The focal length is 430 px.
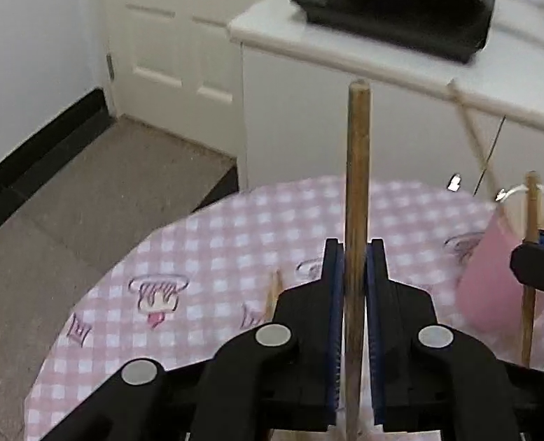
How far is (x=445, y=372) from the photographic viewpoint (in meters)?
0.072

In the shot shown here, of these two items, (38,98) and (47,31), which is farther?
(38,98)

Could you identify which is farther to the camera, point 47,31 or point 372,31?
point 47,31

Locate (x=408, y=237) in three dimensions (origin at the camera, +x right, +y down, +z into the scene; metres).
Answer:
(0.130, 0.019, 0.403)

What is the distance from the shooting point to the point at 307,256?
1.294 feet

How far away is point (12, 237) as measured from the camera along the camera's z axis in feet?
4.260

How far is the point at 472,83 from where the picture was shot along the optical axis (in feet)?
1.557

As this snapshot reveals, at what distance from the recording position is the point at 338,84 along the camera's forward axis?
548 mm

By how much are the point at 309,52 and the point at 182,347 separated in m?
0.400

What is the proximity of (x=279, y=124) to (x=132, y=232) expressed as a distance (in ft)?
2.747

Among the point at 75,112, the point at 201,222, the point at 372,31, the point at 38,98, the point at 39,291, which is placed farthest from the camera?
the point at 75,112

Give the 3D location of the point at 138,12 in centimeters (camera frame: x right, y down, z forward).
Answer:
(-48.3, -67.7, 130.5)

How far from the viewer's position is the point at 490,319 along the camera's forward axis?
1.033ft

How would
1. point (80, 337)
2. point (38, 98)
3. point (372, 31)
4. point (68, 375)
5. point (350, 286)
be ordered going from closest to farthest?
point (350, 286), point (68, 375), point (80, 337), point (372, 31), point (38, 98)

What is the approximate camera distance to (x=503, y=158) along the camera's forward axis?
0.500 m

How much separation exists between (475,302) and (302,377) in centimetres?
29.1

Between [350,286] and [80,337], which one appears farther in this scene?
[80,337]

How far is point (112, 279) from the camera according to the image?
378mm

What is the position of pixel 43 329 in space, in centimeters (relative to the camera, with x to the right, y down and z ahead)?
(-65.9, 33.2, 109.2)

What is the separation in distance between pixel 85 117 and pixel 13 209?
504 millimetres

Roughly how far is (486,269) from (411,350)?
0.254 m

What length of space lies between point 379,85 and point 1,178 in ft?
4.721

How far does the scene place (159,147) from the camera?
1592 millimetres
